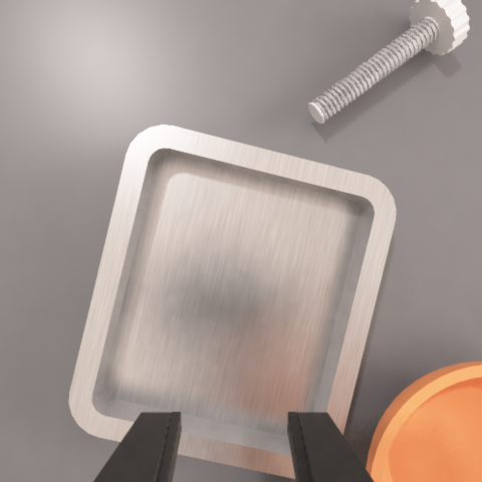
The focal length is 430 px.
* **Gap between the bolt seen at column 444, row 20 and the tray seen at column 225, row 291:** 0.018 meters
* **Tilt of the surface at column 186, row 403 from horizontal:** 0°
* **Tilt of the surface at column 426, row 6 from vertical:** 0°
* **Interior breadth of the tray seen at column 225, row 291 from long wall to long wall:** 0.085 meters
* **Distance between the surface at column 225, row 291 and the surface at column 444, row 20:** 0.133 meters
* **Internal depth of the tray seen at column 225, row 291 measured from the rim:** 0.016 meters
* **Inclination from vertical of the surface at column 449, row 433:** 90°
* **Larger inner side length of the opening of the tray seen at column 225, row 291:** 0.100 meters
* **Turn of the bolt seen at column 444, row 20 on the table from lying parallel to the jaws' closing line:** 37°
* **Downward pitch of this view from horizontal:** 87°
